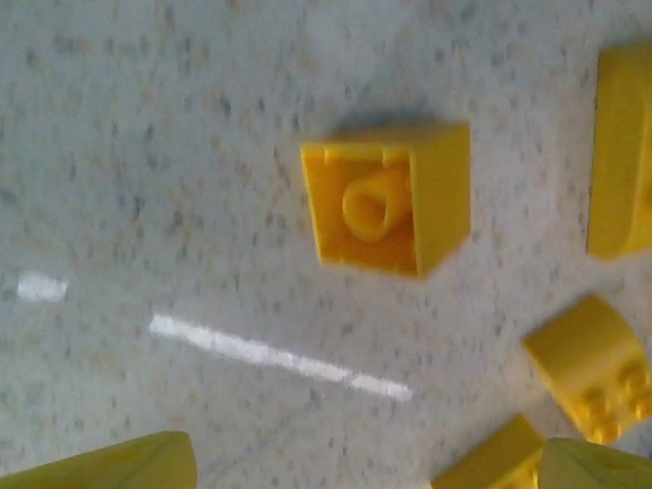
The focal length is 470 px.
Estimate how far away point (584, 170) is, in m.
0.142
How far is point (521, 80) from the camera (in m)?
0.126
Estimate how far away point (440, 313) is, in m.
0.154
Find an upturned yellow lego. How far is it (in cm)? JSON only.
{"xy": [390, 194], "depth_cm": 10.8}
